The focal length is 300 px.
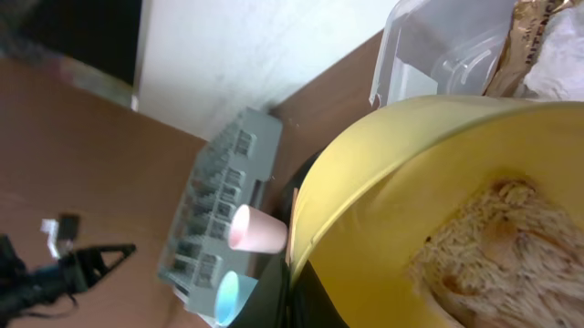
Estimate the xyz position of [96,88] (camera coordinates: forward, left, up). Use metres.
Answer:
(1.079, 0.710, 0.274)

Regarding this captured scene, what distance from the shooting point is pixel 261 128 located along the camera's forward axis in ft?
2.36

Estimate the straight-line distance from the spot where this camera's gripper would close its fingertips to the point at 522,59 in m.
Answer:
0.26

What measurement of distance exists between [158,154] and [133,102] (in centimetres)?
21.1

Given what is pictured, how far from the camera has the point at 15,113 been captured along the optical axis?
971 millimetres

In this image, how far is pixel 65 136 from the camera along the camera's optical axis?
102.3cm

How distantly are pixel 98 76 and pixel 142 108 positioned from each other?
180 millimetres

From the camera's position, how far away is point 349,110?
506mm

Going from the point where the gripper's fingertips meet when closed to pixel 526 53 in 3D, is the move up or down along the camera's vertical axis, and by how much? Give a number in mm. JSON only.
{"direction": "up", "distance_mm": 122}

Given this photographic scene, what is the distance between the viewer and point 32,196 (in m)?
0.95

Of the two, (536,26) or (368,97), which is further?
(368,97)

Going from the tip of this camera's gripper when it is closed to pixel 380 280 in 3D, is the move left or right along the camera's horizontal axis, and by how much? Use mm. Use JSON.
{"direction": "right", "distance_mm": 46}

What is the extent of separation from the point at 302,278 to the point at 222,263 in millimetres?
573

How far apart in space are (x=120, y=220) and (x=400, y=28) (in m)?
1.09

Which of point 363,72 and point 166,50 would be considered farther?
point 166,50

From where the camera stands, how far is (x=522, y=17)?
0.780 feet

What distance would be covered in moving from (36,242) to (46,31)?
0.64 m

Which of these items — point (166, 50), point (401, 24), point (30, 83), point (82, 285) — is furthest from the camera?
point (30, 83)

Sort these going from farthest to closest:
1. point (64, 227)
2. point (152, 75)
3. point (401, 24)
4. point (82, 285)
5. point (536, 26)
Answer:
1. point (152, 75)
2. point (64, 227)
3. point (82, 285)
4. point (401, 24)
5. point (536, 26)

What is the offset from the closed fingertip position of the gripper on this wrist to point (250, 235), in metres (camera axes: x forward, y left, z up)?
(0.383, 0.063, -0.082)

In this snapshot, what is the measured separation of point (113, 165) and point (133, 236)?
0.27 m

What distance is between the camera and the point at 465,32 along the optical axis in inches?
11.94

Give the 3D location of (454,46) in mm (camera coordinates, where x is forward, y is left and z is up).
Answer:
(320, -180, 127)

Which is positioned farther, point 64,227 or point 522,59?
point 64,227

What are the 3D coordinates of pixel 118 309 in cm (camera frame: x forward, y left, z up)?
(98.7, 57.6, -49.2)

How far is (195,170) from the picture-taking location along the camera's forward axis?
3.550ft

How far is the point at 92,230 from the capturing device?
100.1cm
